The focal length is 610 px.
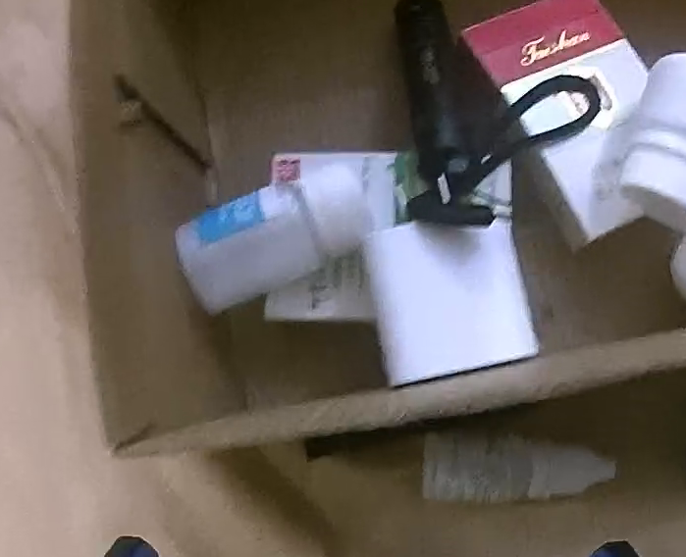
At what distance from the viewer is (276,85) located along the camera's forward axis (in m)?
0.246

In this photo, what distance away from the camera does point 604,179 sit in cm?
18.8

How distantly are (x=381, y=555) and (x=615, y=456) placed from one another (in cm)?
8.8

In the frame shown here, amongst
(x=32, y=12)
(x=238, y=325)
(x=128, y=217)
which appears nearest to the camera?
(x=128, y=217)

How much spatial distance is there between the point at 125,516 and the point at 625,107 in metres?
0.238

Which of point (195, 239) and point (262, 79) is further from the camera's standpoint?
point (262, 79)

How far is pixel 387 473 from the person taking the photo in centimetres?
19.8

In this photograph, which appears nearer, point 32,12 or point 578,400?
point 578,400

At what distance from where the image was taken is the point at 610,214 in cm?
18.7

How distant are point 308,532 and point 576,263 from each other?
0.442 ft

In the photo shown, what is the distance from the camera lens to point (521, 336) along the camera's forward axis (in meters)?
0.165

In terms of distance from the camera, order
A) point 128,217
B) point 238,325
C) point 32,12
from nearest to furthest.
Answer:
point 128,217 → point 238,325 → point 32,12

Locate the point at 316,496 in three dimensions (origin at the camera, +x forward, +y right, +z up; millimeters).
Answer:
(199, -10, -75)

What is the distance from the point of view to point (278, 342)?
21.7 cm

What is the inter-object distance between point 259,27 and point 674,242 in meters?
0.196

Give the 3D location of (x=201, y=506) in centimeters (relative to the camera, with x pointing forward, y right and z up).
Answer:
(20.5, -5.2, -8.1)

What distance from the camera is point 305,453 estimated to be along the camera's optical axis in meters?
0.205

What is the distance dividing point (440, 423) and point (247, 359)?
0.073m

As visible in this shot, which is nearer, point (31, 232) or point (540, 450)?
point (540, 450)

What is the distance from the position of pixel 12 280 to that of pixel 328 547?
0.184 meters

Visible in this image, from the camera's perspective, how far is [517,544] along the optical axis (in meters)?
0.181

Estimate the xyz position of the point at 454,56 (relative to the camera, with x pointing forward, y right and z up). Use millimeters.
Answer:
(214, 40, 84)

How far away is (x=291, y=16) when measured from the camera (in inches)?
10.10
